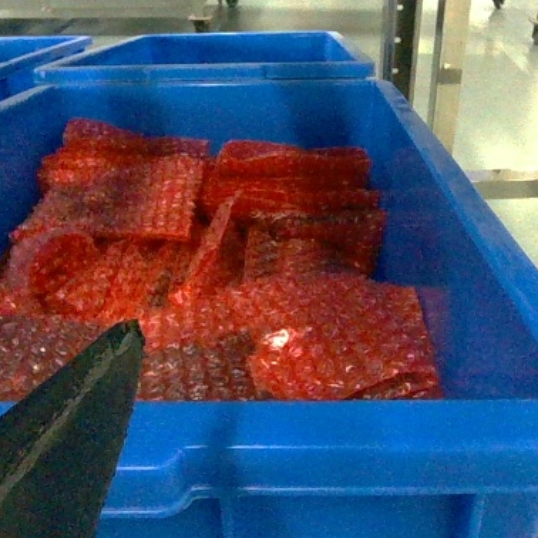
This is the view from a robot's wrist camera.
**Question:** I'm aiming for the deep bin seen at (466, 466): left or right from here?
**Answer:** Right

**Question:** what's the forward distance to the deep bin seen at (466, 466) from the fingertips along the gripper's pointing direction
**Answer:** 1.1 centimetres

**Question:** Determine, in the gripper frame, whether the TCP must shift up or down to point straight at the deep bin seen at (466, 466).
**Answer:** Down

